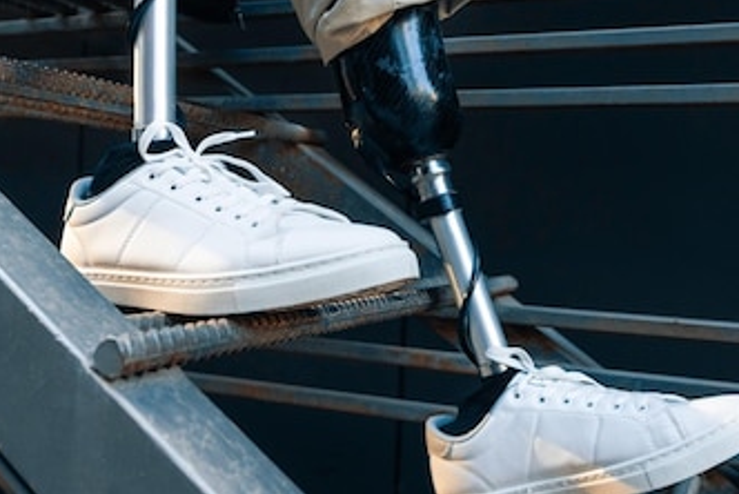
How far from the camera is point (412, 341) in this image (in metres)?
2.40

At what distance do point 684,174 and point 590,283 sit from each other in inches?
12.5

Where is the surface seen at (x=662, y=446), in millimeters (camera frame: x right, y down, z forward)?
(312, 213, 1038)

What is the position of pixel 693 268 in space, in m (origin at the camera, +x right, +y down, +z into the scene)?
(0.71, 0.05, 2.13)

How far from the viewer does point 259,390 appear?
1.79m

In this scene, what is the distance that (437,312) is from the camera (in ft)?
4.95

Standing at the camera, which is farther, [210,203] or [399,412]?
[399,412]

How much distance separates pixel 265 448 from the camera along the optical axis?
2624mm

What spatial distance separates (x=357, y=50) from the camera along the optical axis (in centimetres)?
121

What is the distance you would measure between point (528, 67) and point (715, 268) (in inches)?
24.2

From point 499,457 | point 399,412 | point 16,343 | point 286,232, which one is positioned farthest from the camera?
point 399,412

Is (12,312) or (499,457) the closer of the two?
(12,312)

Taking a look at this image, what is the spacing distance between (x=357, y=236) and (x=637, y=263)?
1414 mm

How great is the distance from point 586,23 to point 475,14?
0.28m

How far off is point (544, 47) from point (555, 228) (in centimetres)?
76

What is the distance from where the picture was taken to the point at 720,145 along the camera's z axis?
82.7 inches

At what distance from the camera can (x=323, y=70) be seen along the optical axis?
8.02 feet

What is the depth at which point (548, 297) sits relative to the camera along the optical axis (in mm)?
2260

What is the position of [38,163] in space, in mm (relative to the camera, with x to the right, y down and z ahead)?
(-1053, -266, 2954)

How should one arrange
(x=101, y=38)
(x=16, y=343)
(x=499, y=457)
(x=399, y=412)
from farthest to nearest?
(x=101, y=38)
(x=399, y=412)
(x=499, y=457)
(x=16, y=343)

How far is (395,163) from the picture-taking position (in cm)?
125

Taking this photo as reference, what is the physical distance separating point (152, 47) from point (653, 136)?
1.45 m

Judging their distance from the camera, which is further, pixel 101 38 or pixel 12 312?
pixel 101 38
